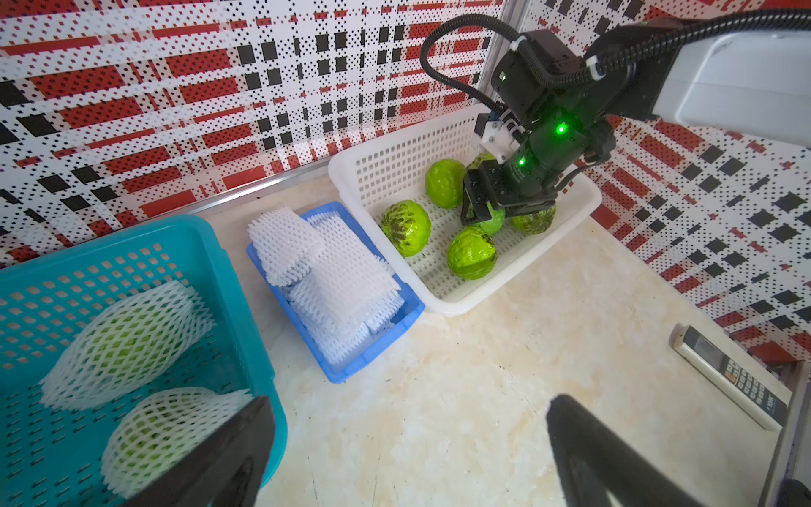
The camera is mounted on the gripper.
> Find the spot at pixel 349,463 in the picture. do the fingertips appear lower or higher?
higher
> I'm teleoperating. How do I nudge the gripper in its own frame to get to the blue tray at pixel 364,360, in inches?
left: 1.9 inches / down: 5.6 inches / forward: 6.1 inches
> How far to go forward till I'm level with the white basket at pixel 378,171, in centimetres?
38.7 centimetres
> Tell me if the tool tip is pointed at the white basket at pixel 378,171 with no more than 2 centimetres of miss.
no
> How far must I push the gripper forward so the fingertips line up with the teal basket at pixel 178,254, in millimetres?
215 millimetres
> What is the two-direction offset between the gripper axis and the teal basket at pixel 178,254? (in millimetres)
left: 254 millimetres / down: 57 millimetres
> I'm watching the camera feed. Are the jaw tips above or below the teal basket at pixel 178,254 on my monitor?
below
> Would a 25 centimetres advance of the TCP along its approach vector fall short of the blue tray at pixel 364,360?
no
